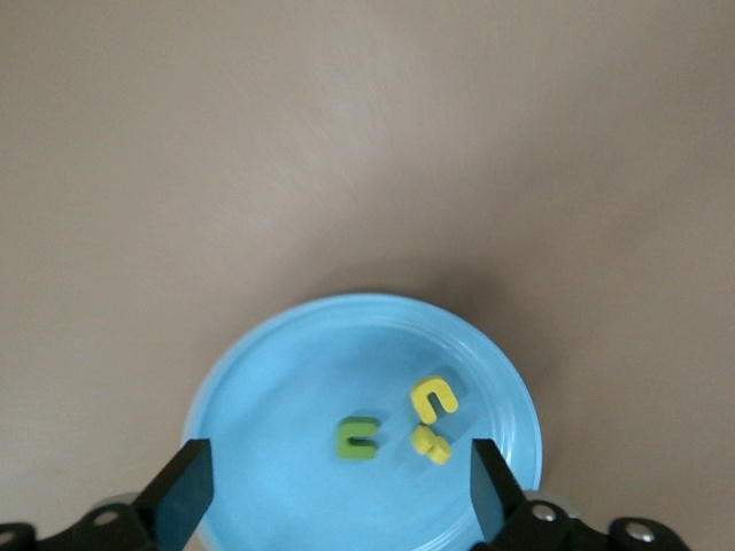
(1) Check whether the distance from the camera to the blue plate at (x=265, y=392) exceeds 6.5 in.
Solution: Yes
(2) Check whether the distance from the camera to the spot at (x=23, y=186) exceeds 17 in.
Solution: No
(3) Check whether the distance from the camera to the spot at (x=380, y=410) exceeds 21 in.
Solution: No
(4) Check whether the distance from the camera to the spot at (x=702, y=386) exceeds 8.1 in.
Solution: Yes
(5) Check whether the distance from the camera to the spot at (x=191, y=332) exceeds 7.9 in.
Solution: Yes
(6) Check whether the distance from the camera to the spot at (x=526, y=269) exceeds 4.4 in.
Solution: Yes
